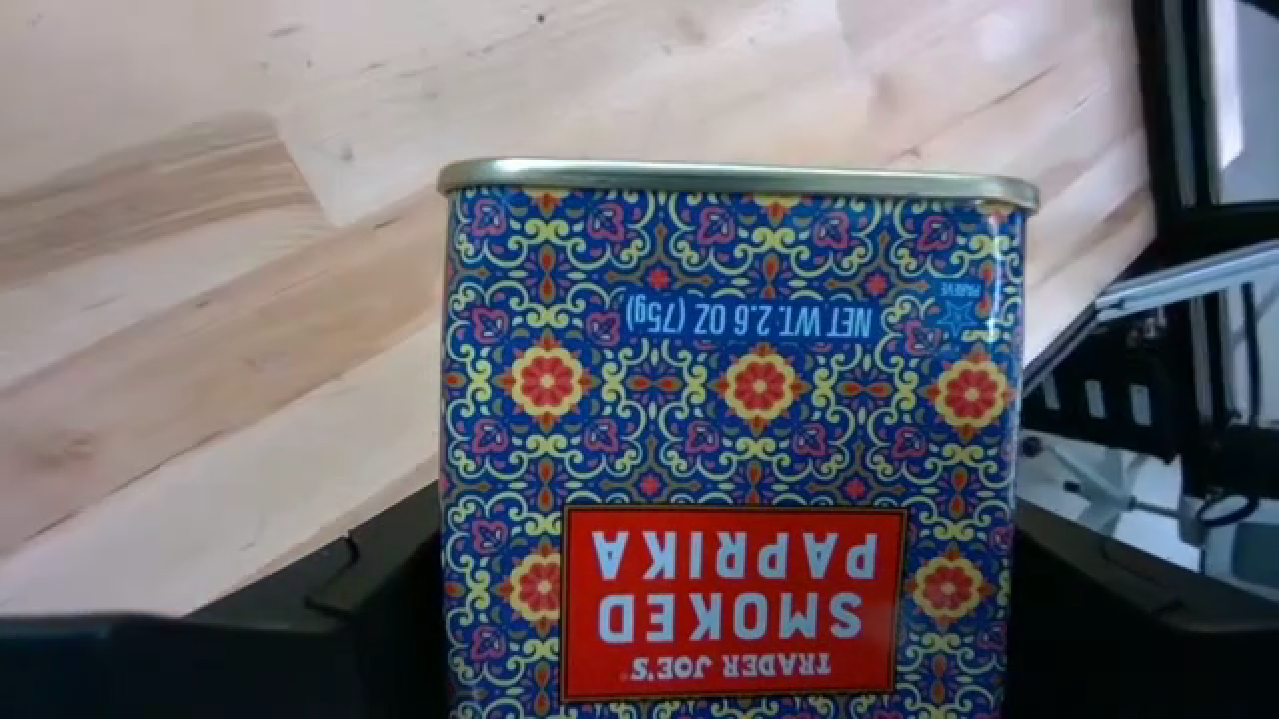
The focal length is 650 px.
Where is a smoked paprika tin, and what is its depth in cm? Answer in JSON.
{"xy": [730, 382], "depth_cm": 6.7}
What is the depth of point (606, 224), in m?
0.06
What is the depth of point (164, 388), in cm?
19.7
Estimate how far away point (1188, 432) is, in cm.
60.0
